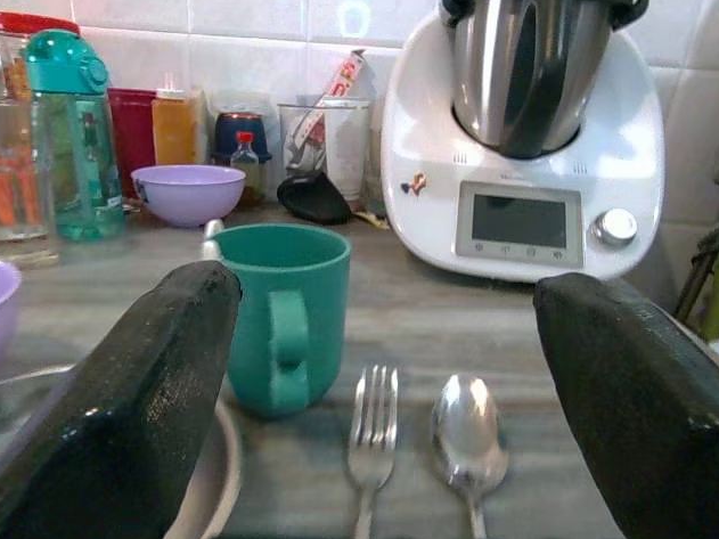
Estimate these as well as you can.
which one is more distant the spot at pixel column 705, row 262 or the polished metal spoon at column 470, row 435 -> spot at pixel column 705, row 262
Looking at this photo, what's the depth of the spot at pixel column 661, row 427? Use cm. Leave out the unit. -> 6.3
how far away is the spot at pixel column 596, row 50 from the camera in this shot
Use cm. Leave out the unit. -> 45.3
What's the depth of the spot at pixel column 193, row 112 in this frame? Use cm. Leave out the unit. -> 64.5
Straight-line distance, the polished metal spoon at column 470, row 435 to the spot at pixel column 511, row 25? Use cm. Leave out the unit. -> 40.3
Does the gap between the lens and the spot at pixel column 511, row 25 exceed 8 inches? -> Yes
